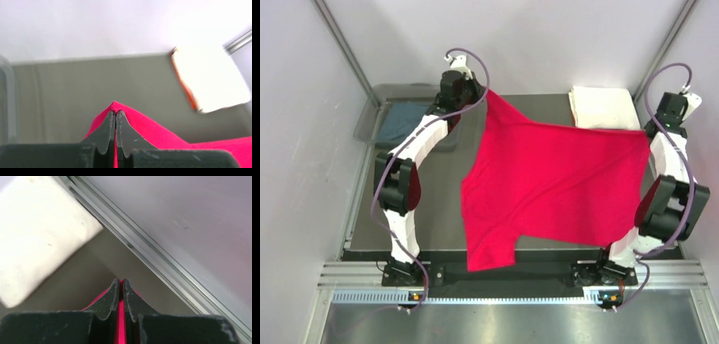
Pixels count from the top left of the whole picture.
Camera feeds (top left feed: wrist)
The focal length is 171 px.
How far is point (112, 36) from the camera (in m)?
0.399
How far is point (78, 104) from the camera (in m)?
0.392
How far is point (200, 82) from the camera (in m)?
0.524
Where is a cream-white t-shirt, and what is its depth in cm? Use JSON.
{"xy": [210, 78], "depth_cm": 54.9}
